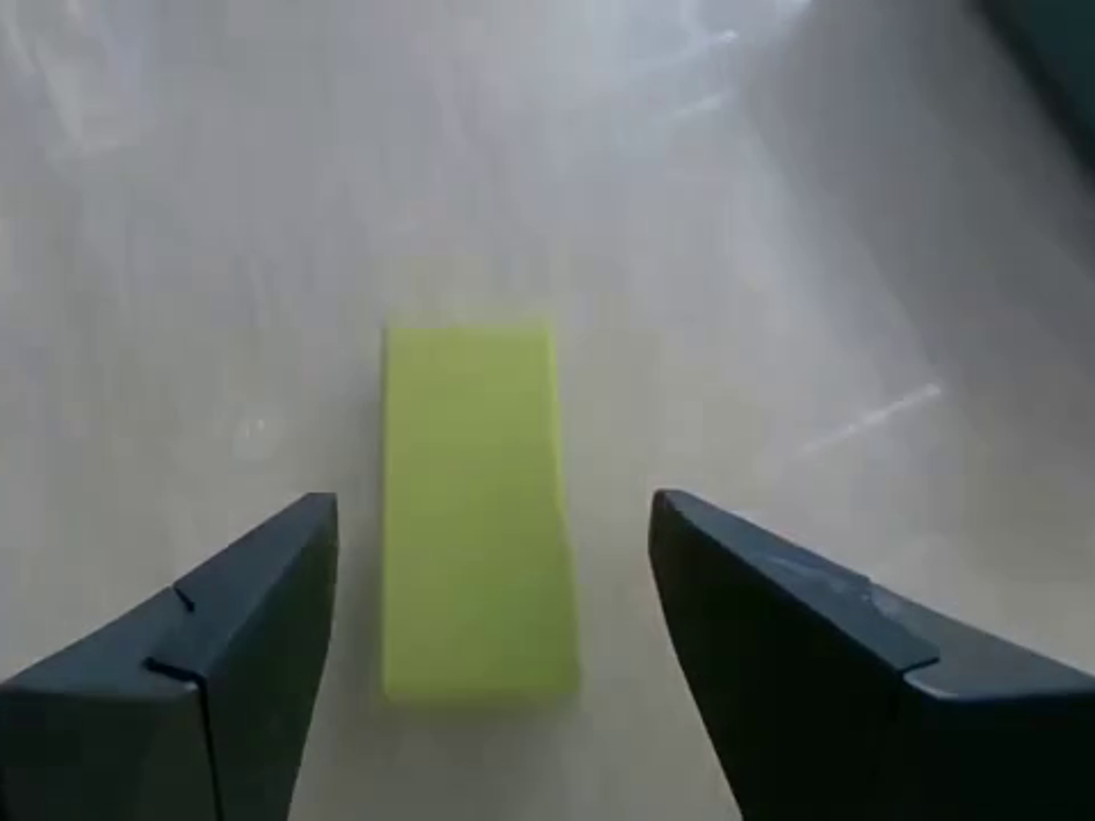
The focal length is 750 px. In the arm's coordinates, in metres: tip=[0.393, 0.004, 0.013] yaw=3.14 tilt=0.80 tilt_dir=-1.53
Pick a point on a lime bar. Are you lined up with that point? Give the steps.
Lime bar: pixel (475, 507)
Going straight down, the gripper lands at: (510, 552)
Offset right in the picture ≈ -0.006 m
Offset up in the picture ≈ 0.007 m
Picture right, in the arm's axes = (cos(yaw), sin(yaw)) = (cos(3.14), sin(3.14)) = (-1.000, 0.002)
Picture up, in the arm's axes = (-sin(yaw), cos(yaw)) = (-0.002, -1.000)
Move = offset right × picture right + offset up × picture up = -0.006 × (-1.000, 0.002) + 0.007 × (-0.002, -1.000) = (0.006, -0.007) m
New position = tip + move = (0.393, 0.004) + (0.006, -0.007) = (0.399, -0.003) m
Length of the move = √(0.006² + (-0.007)²) = 0.009 m
Lined up (within 0.02 m)? 0.009 < 0.02, so yes
